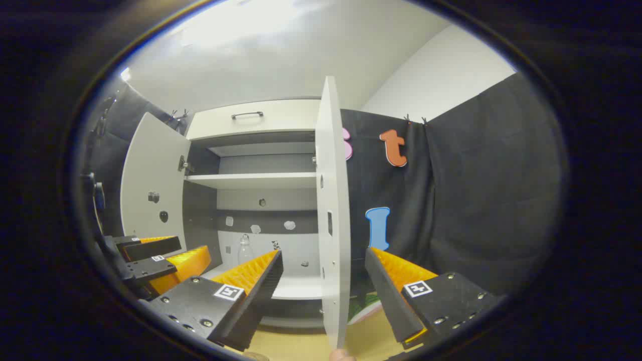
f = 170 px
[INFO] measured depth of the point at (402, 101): 123 centimetres.
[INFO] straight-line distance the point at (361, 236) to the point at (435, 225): 45 centimetres.
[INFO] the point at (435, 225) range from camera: 69 centimetres.
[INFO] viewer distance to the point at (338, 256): 17 centimetres.
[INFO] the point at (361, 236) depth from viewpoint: 66 centimetres.
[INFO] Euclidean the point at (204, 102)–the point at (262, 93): 86 centimetres.
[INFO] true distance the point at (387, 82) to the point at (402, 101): 51 centimetres.
